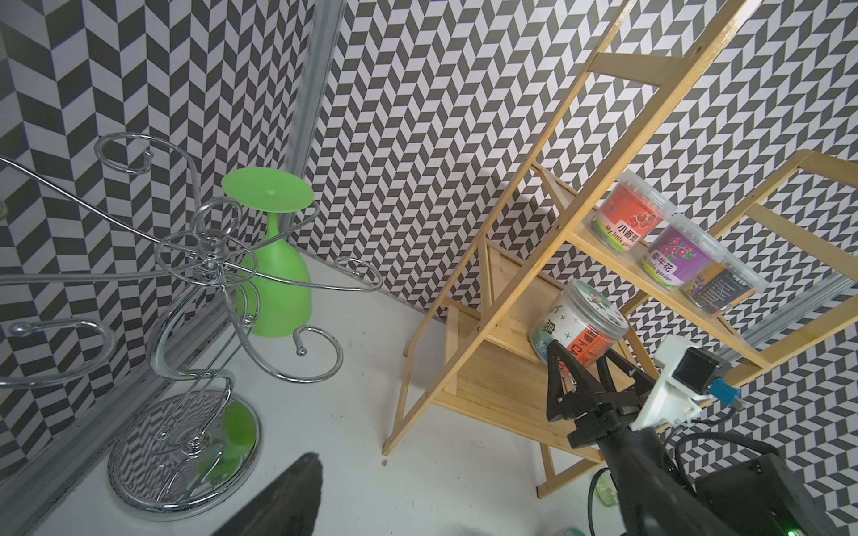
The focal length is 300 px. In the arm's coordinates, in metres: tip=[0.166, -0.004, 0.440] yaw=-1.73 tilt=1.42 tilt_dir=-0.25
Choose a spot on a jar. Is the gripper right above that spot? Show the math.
Jar: pixel (582, 319)
Going straight down, the gripper lands: below the image
Gap right in the image ≈ 0.197 m
Gap up in the image ≈ 0.217 m
Image right, in the arm's axes = (cos(yaw), sin(yaw)) = (cos(-1.73), sin(-1.73)) = (-0.159, -0.987)
Image up, in the arm's axes = (-sin(yaw), cos(yaw)) = (0.987, -0.159)
Move = gap right * image right + gap up * image up = 0.197 * (-0.159, -0.987) + 0.217 * (0.987, -0.159) = (0.183, -0.229) m
Goal = tip + move = (0.166, -0.004) + (0.183, -0.229) = (0.349, -0.233) m
Distance to move = sqrt(0.183^2 + (-0.229)^2) = 0.293 m
Lined up (within 0.02 m)? 0.293 >= 0.02, so no
